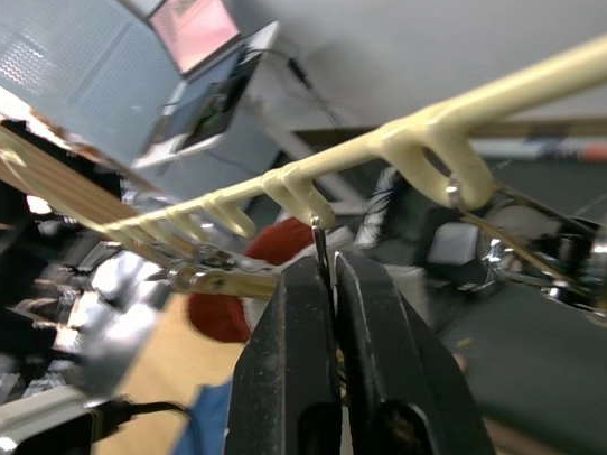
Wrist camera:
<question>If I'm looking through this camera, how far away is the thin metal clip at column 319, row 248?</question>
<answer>I'd say 3.7 inches.</answer>
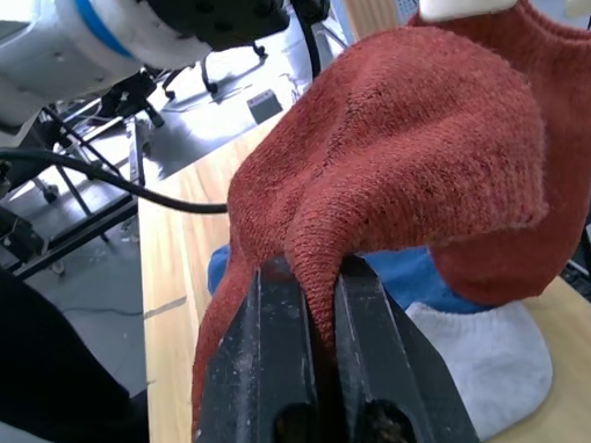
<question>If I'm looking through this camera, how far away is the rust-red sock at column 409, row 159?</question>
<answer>I'd say 3.3 inches.</answer>
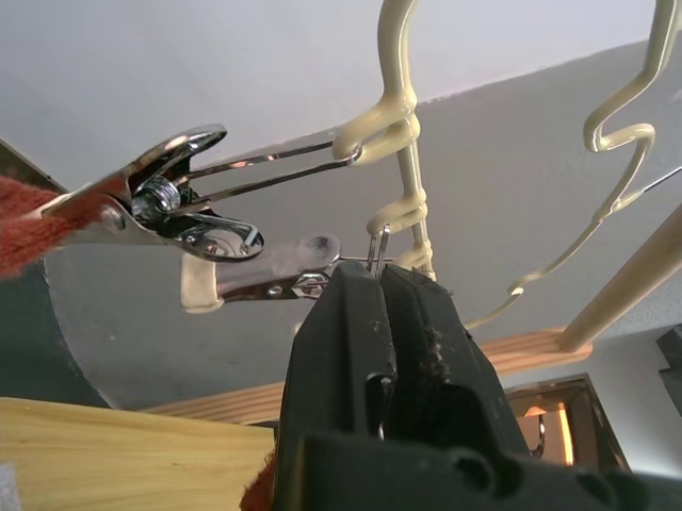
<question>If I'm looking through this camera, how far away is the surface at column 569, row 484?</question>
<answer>I'd say 1.9 inches.</answer>
